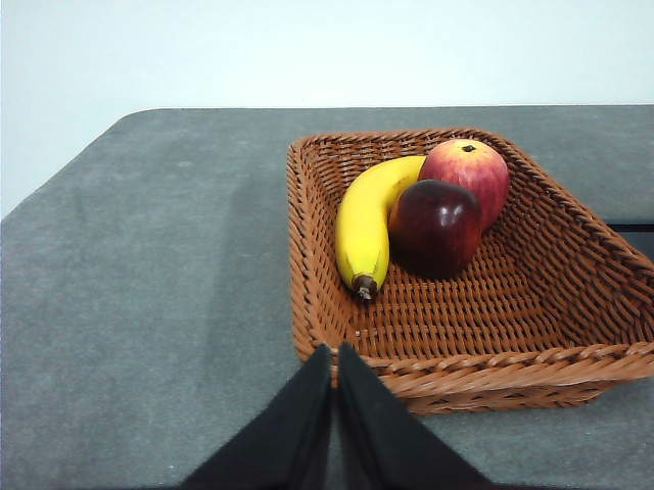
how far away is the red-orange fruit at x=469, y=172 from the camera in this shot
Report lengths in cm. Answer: 33.4 centimetres
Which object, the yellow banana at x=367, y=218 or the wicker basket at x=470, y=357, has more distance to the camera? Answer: the yellow banana
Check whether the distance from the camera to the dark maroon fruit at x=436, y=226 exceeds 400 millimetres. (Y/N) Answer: N
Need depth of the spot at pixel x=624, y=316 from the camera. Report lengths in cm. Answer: 24.8 centimetres
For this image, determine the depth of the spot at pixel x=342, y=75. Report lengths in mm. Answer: 691 millimetres
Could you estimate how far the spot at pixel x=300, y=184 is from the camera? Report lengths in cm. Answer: 33.8 centimetres
